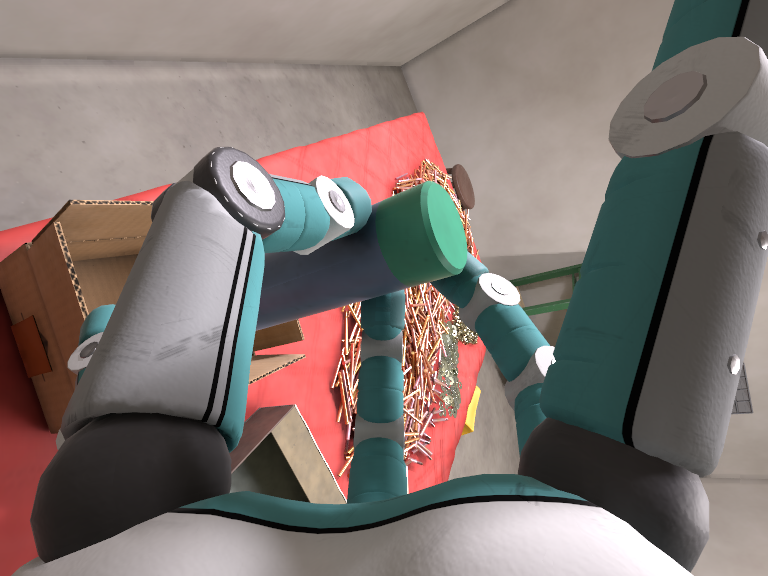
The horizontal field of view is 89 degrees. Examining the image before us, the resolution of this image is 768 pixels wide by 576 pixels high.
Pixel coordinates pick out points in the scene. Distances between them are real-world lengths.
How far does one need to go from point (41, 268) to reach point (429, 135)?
4.239 ft

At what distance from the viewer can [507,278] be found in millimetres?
2968

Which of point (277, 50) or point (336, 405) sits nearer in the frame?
point (336, 405)

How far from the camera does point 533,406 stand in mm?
107

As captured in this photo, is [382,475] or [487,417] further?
[487,417]

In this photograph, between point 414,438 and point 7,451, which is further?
point 414,438

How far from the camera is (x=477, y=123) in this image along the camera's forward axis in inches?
100.85

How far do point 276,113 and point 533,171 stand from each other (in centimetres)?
178.7

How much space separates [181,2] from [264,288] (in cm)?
102.1

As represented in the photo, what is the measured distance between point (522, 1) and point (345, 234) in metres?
2.726

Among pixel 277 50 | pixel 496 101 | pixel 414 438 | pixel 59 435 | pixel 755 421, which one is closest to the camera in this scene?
pixel 59 435

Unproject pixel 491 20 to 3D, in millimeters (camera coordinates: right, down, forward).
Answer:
(626, -1559, 2285)

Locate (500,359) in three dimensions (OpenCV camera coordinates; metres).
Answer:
(0.037, 0.023, 0.125)

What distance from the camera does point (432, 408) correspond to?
0.964 meters

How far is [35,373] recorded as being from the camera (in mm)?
339

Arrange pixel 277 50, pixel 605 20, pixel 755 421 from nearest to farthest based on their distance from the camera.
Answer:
pixel 277 50 → pixel 605 20 → pixel 755 421

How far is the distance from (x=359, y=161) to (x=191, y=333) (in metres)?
0.938

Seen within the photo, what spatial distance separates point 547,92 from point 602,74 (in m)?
0.289

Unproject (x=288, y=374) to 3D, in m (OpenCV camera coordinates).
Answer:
(-0.147, 0.133, 0.603)

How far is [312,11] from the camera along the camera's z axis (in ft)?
3.923

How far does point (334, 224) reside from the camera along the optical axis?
0.101 m

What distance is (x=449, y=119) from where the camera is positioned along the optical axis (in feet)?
8.582

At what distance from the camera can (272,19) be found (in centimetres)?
112.7
